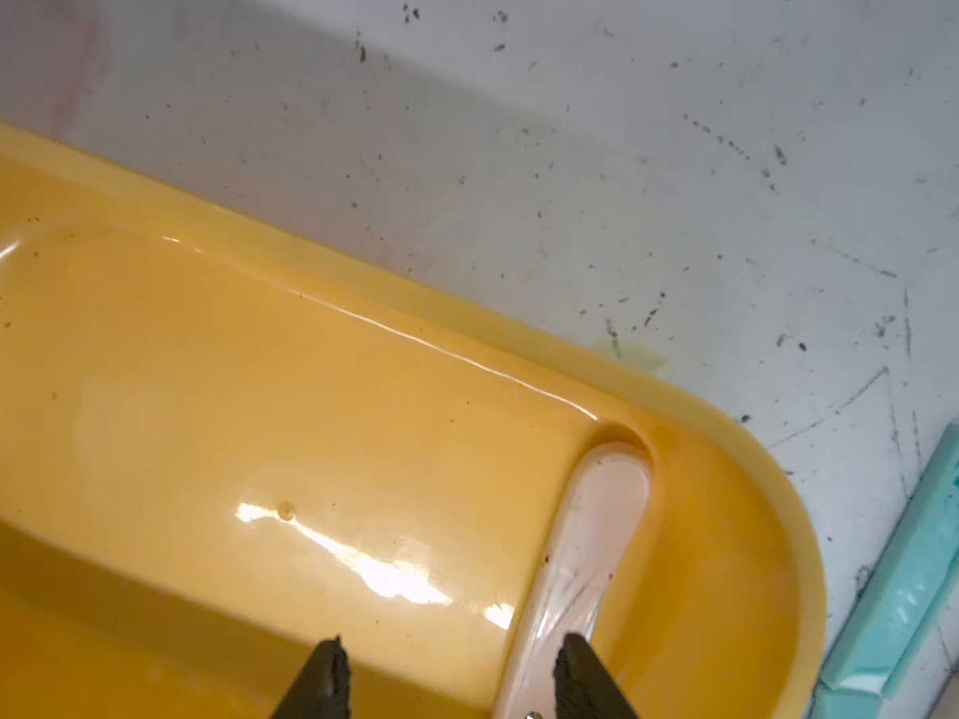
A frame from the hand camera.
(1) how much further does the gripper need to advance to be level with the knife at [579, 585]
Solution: 5.8 cm
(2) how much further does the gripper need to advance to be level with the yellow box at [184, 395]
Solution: 8.4 cm
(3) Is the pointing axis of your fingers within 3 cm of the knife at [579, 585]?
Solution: No
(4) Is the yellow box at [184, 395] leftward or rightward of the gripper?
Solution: Left
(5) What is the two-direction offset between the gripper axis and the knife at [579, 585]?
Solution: Right by 4.1 cm; down by 4.2 cm
